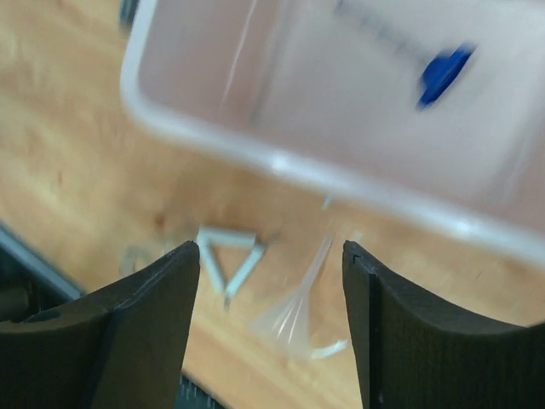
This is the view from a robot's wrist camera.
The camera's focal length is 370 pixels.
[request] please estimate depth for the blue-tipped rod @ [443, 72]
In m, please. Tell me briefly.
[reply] Maybe 0.270 m.
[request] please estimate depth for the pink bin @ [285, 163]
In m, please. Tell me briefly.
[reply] Maybe 0.194 m.
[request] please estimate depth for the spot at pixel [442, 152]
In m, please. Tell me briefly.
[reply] Maybe 0.299 m.
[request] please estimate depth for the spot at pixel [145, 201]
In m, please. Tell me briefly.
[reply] Maybe 0.383 m.
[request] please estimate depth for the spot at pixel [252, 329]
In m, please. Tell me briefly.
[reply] Maybe 0.354 m.
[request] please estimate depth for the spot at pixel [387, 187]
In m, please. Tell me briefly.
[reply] Maybe 0.185 m.
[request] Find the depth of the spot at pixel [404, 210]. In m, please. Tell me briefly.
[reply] Around 0.178 m.
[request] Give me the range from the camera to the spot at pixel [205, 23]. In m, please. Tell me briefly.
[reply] Looks like 0.255 m.
